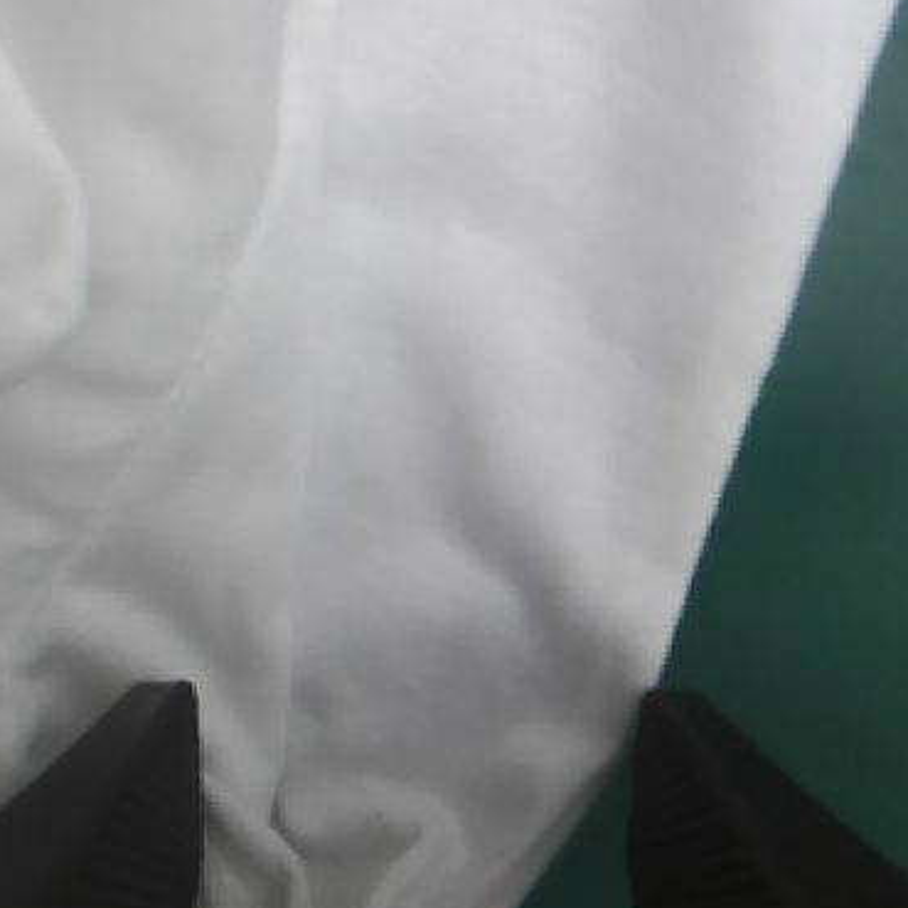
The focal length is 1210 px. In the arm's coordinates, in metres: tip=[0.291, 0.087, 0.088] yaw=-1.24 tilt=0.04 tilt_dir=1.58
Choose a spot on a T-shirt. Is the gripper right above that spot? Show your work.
T-shirt: at (358, 879)
Where the gripper would land: (419, 735)
Error right in the image ~ -0.006 m
Error up in the image ~ -0.017 m
Image right, in the arm's axes = (cos(yaw), sin(yaw)) = (cos(-1.24), sin(-1.24)) = (0.325, -0.946)
Image up, in the arm's axes = (-sin(yaw), cos(yaw)) = (0.946, 0.325)
Move = error right * image right + error up * image up = -0.006 * (0.325, -0.946) + (-0.017) * (0.946, 0.325) = (-0.018, 0.000) m
Target = tip + move = (0.291, 0.087) + (-0.018, 0.000) = (0.273, 0.087) m
Length of the move = sqrt((-0.018)**2 + 0.000**2) = 0.018 m
Lined up (within 0.02 m)? 0.018 < 0.02, so yes
